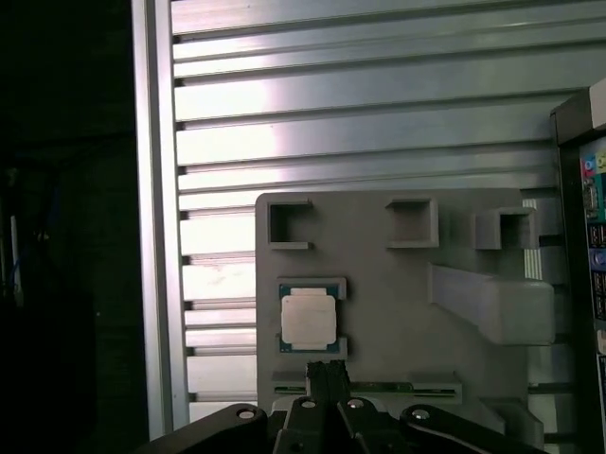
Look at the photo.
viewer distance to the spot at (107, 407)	1194 millimetres
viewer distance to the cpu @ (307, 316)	296 millimetres
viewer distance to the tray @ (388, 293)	306 millimetres
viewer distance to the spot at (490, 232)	271 millimetres
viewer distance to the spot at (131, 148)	1197 millimetres
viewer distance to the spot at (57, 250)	1214 millimetres
